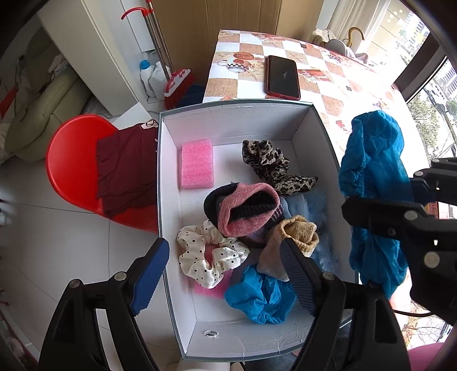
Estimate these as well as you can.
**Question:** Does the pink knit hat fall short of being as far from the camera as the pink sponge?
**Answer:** Yes

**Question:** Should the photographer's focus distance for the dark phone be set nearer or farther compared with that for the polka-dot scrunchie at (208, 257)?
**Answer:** Farther

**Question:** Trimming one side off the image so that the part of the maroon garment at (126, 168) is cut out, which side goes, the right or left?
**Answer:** Left

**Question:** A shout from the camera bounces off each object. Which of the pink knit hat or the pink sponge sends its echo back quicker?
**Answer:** The pink knit hat

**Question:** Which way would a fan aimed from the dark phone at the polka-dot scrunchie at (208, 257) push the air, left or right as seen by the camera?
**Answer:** Left

